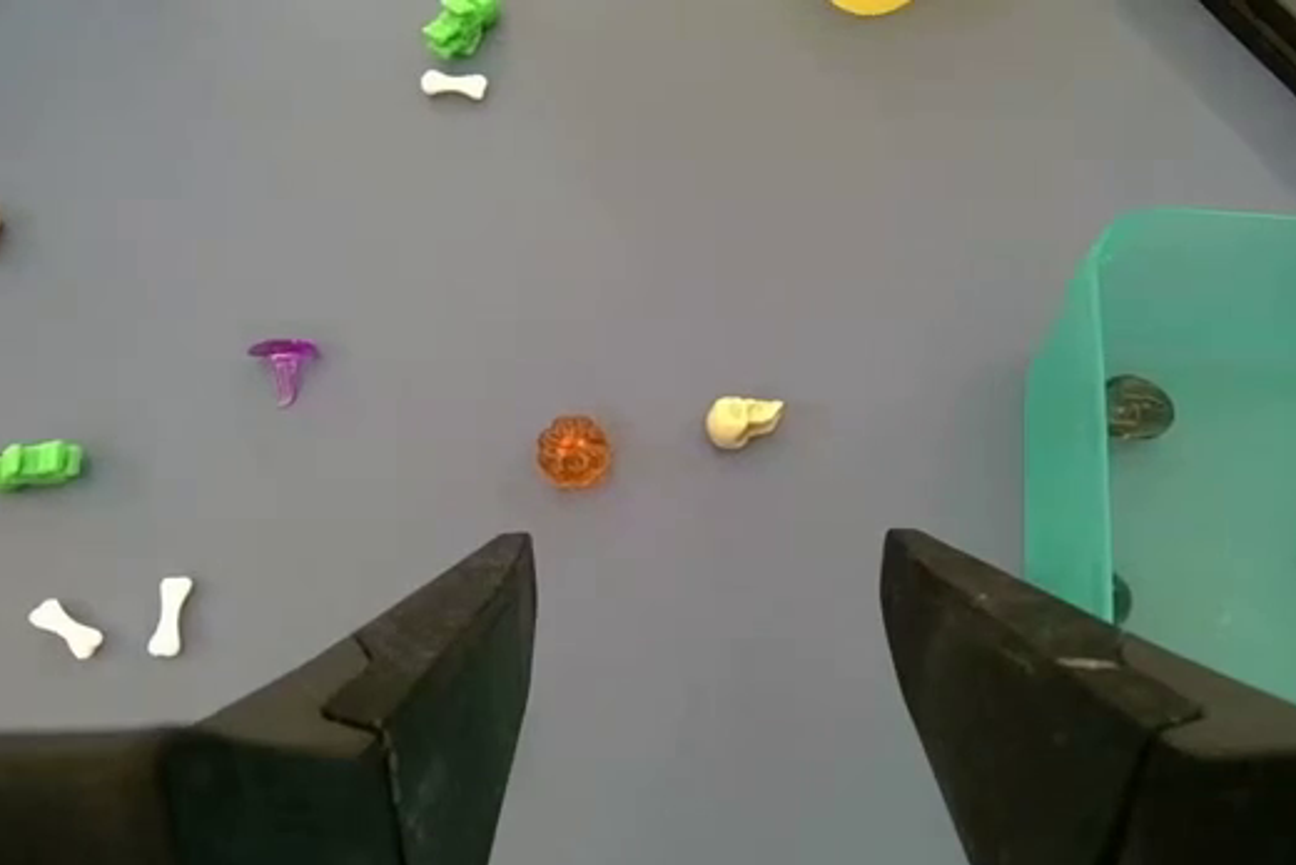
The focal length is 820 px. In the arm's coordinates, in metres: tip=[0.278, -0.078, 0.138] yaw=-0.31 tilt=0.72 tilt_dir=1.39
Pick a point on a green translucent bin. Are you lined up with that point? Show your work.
Green translucent bin: at (1264, 310)
Going straight down, the gripper lands at: (723, 671)
Error right in the picture: about 0.159 m
Error up in the picture: about 0.097 m
Picture right, in the arm's axes = (cos(yaw), sin(yaw)) = (cos(-0.31), sin(-0.31)) = (0.952, -0.305)
Picture up, in the arm's axes = (-sin(yaw), cos(yaw)) = (0.305, 0.952)
Move = error right * picture right + error up * picture up = 0.159 * (0.952, -0.305) + 0.097 * (0.305, 0.952) = (0.181, 0.044) m
Target = tip + move = (0.278, -0.078) + (0.181, 0.044) = (0.459, -0.034) m
Length of the move = sqrt(0.181^2 + 0.044^2) = 0.186 m
Lined up (within 0.02 m)? 0.186 >= 0.02, so no
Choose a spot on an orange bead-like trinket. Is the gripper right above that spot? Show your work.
Orange bead-like trinket: at (571, 444)
Going straight down, the gripper lands at: (723, 671)
Error right in the picture: about -0.045 m
Error up in the picture: about 0.069 m
Picture right, in the arm's axes = (cos(yaw), sin(yaw)) = (cos(-0.31), sin(-0.31)) = (0.952, -0.305)
Picture up, in the arm's axes = (-sin(yaw), cos(yaw)) = (0.305, 0.952)
Move = error right * picture right + error up * picture up = -0.045 * (0.952, -0.305) + 0.069 * (0.305, 0.952) = (-0.022, 0.079) m
Target = tip + move = (0.278, -0.078) + (-0.022, 0.079) = (0.256, 0.001) m
Length of the move = sqrt((-0.022)^2 + 0.079^2) = 0.082 m
Lined up (within 0.02 m)? 0.082 >= 0.02, so no
